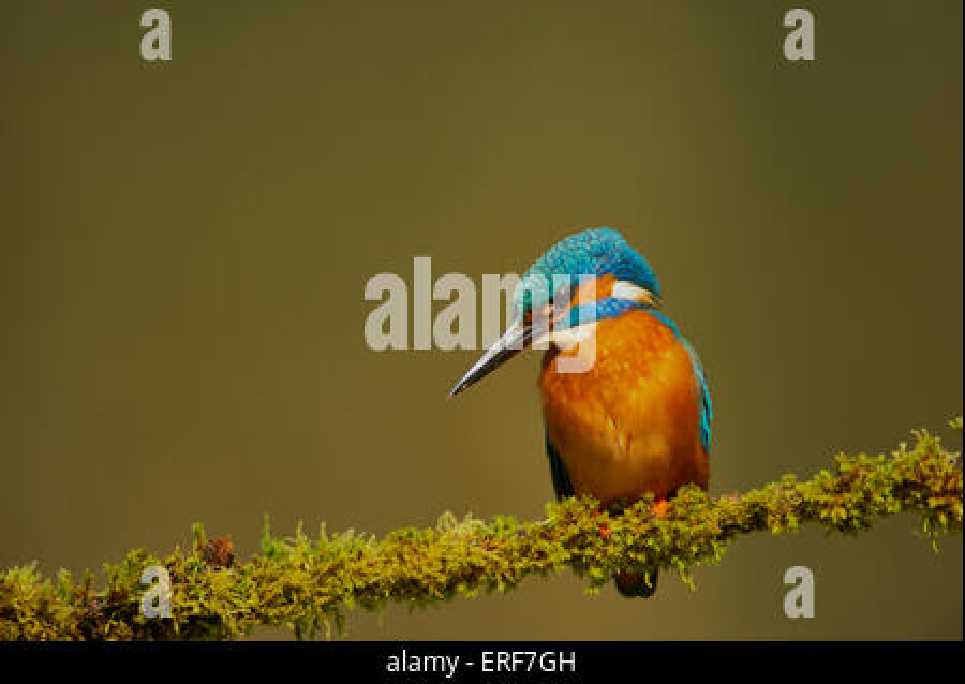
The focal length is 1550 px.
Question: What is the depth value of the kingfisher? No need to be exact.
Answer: The camera is 529 millimetres from the kingfisher.

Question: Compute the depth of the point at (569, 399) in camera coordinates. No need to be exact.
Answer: Around 535 millimetres.

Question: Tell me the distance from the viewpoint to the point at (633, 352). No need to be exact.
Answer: Close to 532 millimetres.

